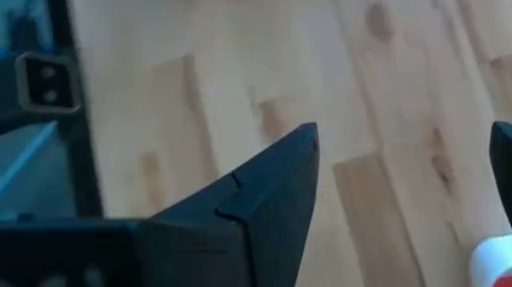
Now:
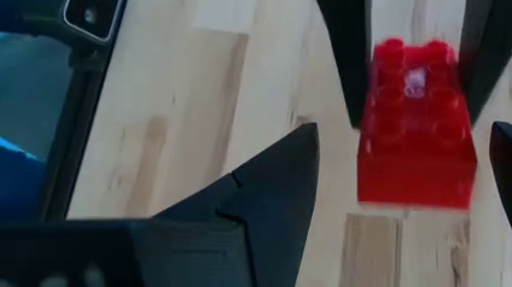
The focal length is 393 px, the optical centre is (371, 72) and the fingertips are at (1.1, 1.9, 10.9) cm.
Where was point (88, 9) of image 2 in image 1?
[49, 90]
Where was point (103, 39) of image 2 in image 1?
[72, 110]
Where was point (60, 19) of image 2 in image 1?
[27, 107]
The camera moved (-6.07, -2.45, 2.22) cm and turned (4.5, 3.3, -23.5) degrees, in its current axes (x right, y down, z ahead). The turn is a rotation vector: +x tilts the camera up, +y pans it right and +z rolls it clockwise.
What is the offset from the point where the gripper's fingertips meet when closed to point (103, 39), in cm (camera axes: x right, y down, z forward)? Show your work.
In image 1: (72, 110)
Lens distortion: small
With the camera's turn undone = (72, 110) rotated by (-4.5, -3.3, 23.5) degrees = (40, 10)
Shift in x = 40 - 103 = -63 px
Pixels from centre = 40 - 371 = -331 px
Depth = (focal length * move right - pixels from centre * move ahead) / shift = (393 * (-6.07) - (-331) * 2.22) / (-63) = (-2385.51 - (-734.82)) / (-63) = -1650.69 / (-63) = 26.2 cm
Right of the camera: about -18.1 cm
Down from the camera: about -2.3 cm
From the fingertips = (right, down, depth) - fingertips = (-18.1, -2.3, 26.2) - (1.1, 1.9, 10.9) = (-19.2, -4.2, 15.3) cm
Between the fingers? no
